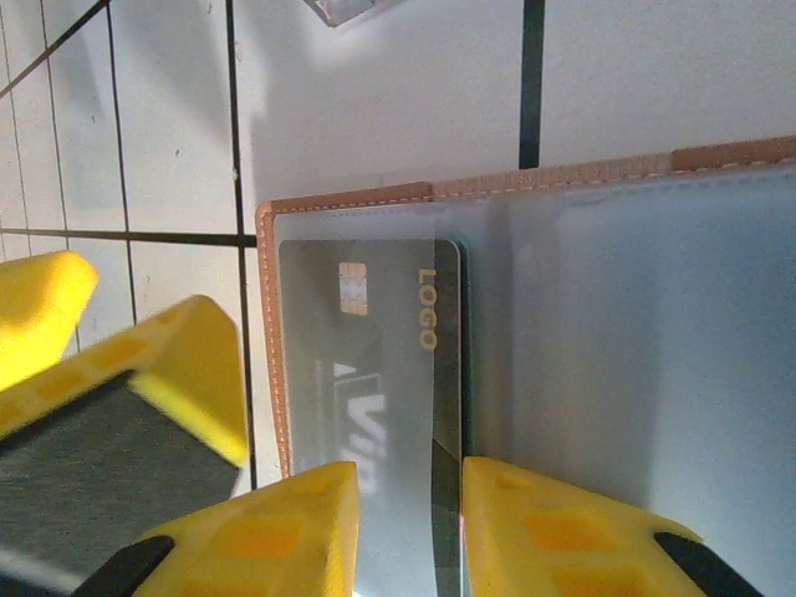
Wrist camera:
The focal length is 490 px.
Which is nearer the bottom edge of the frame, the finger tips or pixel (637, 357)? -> the finger tips
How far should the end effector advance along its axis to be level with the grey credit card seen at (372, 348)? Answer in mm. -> 25 mm
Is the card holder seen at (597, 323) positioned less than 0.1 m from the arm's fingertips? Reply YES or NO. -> YES
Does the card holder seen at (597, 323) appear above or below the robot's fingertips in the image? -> above
